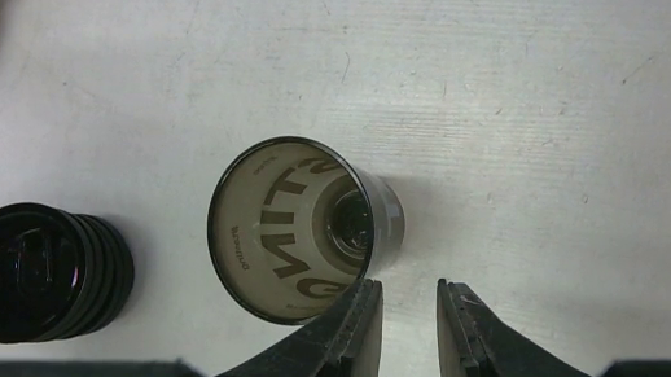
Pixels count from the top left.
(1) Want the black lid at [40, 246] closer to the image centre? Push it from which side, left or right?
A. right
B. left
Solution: B.
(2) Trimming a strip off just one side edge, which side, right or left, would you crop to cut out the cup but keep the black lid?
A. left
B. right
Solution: B.
